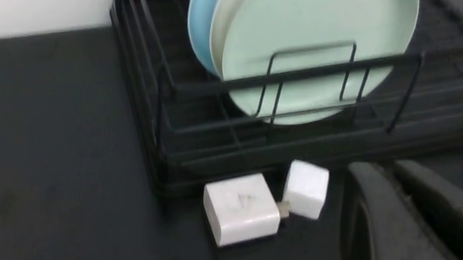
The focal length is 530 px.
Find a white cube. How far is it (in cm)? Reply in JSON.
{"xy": [306, 189], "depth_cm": 47.8}
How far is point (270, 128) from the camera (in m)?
0.535
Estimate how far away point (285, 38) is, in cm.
52.0
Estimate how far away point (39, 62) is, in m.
0.658
